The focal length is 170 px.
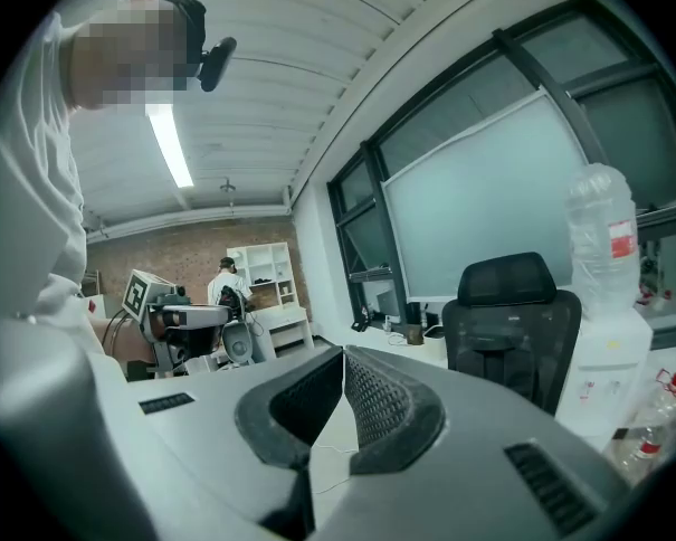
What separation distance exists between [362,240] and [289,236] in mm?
1616

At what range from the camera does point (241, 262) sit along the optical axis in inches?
100.74

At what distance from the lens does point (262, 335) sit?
215.9cm

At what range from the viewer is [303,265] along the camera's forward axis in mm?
3184

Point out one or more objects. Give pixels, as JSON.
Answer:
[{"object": "person", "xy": [224, 284]}]

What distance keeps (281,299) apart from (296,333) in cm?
70.9

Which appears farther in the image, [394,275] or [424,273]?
[394,275]

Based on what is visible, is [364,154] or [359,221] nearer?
[364,154]

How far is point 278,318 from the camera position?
248.4 centimetres

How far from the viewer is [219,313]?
0.217 meters

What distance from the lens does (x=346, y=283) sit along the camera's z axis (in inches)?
96.86

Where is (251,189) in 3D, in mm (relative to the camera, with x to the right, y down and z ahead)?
(-1516, -1408, 2622)

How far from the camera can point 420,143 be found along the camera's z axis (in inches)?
49.48

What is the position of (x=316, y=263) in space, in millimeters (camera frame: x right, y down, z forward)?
(-335, -113, 2653)

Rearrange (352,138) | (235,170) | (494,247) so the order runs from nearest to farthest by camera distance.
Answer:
(494,247) < (352,138) < (235,170)

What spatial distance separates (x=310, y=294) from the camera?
10.284ft

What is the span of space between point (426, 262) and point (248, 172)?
266.4 cm

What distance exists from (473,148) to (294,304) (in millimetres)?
3112
